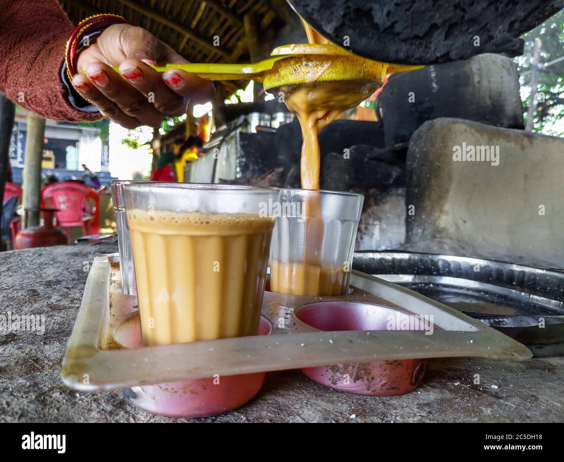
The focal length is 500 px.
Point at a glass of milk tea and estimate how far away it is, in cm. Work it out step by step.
Position in the image: (199, 257)
Edge pixels: (195, 340), (202, 184)
Size in the image = √((202 − 195)² + (340 − 184)²) = 156 px
True size ≈ 6.5 cm
Distance = focal length × true size / size in the image = 500 × 6.5 / 156 = 20.8 cm
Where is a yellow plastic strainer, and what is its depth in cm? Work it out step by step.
Position in the image: (296, 66)
Edge pixels: (113, 68), (422, 66)
Size in the image = √((422 − 113)² + (68 − 66)²) = 309 px
True size ≈ 19.3 cm
Distance = focal length × true size / size in the image = 500 × 19.3 / 309 = 31.2 cm
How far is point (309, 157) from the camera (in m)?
0.386
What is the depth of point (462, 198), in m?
0.659
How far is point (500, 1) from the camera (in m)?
0.245
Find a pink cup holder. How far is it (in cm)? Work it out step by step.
Position in the image: (193, 388)
Edge pixels: (116, 339), (254, 395)
Size in the image = √((254 − 116)² + (395 − 339)²) = 149 px
True size ≈ 6.0 cm
Distance = focal length × true size / size in the image = 500 × 6.0 / 149 = 20.1 cm
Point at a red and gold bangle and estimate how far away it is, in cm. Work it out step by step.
Position in the image: (84, 31)
Edge pixels: (65, 62), (109, 13)
Size in the image = √((109 − 65)² + (62 − 13)²) = 66 px
True size ≈ 6.2 cm
Distance = focal length × true size / size in the image = 500 × 6.2 / 66 = 47.0 cm
